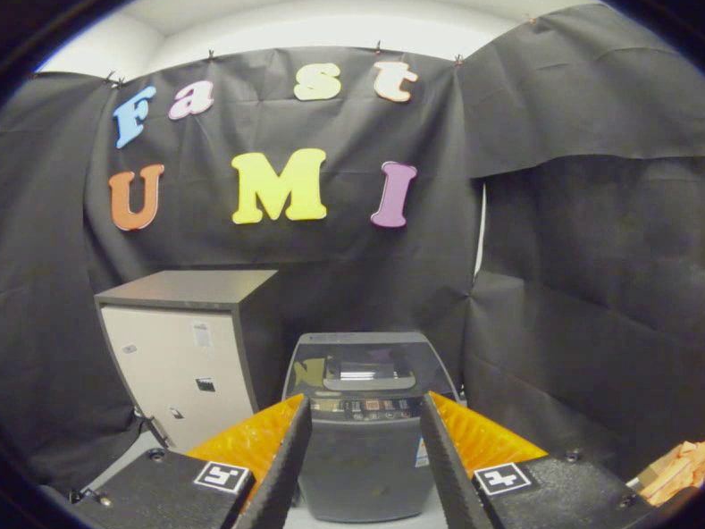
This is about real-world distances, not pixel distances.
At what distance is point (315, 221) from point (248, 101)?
0.69m

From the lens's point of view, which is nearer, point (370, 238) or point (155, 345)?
point (155, 345)

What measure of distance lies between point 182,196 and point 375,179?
2.600 ft

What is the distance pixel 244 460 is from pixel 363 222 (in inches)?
42.72

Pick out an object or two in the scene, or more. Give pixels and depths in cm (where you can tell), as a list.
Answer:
- taller cabinet [186,363]: 51.8 cm
- washing machine [365,470]
- crumpled orange cloth [691,466]

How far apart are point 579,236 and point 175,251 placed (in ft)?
4.74

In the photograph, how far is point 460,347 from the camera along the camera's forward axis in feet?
3.68

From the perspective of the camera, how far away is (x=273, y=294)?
0.78 meters

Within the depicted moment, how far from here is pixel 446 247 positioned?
1.12 m

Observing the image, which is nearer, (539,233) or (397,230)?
(539,233)

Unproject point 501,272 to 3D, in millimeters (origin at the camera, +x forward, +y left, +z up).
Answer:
(982, -559, -28)

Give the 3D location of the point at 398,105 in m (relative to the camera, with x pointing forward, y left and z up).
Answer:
(1.029, -0.179, 0.776)

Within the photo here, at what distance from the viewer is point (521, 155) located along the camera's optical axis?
75.7cm

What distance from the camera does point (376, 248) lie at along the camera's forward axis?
115.7 cm

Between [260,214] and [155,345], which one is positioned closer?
[155,345]

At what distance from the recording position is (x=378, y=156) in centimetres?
107.1

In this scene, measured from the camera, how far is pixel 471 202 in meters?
1.05

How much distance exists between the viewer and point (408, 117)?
3.422ft
